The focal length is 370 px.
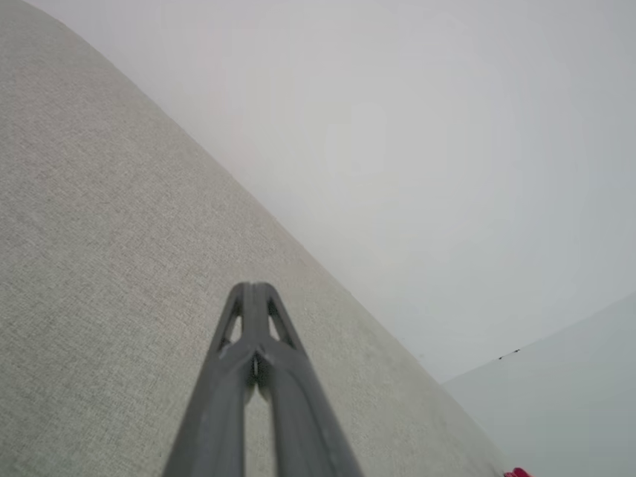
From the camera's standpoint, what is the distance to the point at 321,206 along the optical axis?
0.673 meters

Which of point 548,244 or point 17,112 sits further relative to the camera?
point 548,244

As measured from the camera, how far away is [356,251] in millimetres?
731

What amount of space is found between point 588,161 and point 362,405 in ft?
1.863

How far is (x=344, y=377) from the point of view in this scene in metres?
0.312

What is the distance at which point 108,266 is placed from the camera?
0.204 meters

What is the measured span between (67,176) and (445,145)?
21.81 inches

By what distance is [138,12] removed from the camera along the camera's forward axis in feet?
1.595

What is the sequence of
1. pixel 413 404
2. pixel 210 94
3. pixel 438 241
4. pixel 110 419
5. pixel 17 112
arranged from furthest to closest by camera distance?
pixel 438 241
pixel 210 94
pixel 413 404
pixel 17 112
pixel 110 419

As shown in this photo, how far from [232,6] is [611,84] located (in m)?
0.542

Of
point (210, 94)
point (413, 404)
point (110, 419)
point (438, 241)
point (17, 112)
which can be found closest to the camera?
point (110, 419)

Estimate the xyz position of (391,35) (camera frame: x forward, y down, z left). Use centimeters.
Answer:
(52.6, -28.4, -10.1)

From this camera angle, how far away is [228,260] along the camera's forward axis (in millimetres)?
297

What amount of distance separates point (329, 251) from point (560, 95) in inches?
16.81

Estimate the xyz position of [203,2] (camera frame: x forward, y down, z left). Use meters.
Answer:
(0.489, -0.335, 0.159)

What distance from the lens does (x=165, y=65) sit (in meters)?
0.528

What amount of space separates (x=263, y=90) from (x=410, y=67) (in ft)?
0.712

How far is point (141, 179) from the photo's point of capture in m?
0.280

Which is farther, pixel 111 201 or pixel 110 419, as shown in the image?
pixel 111 201

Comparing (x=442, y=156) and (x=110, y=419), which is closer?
(x=110, y=419)

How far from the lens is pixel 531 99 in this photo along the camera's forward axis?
0.575 meters

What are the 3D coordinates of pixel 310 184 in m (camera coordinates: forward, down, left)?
(0.652, -0.095, 0.013)

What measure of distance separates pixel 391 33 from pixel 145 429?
554 mm
